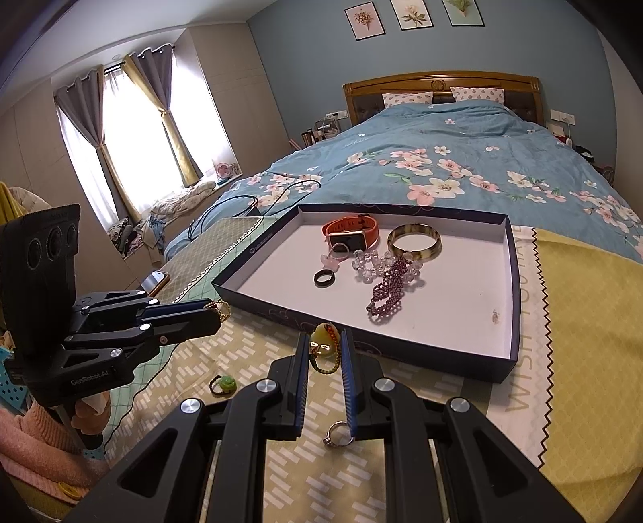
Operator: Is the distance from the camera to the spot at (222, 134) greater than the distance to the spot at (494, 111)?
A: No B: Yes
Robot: B
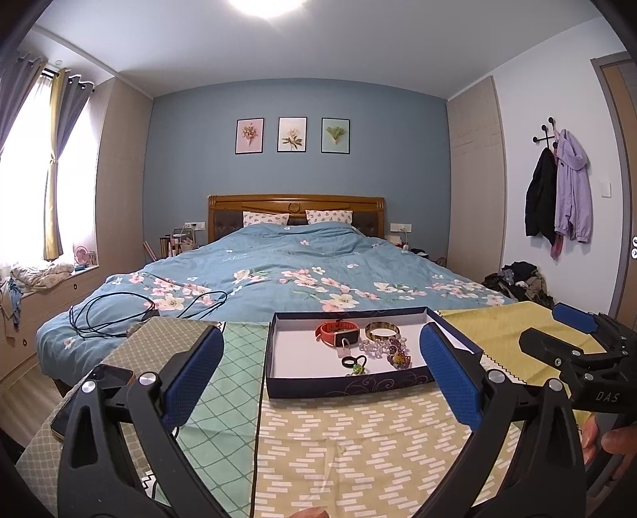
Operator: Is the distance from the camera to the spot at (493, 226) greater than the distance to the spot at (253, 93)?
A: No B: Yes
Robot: A
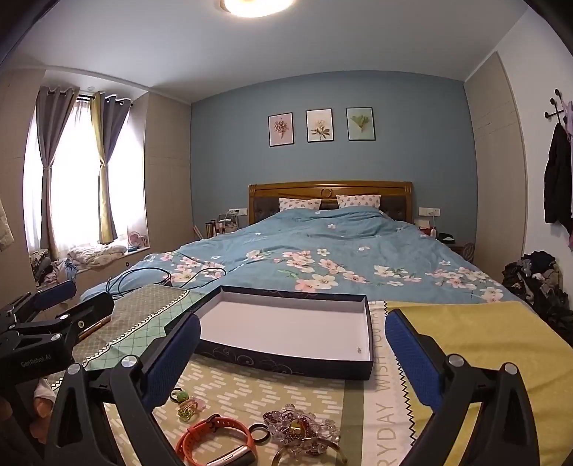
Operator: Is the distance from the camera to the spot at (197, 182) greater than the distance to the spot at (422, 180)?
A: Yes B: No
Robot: A
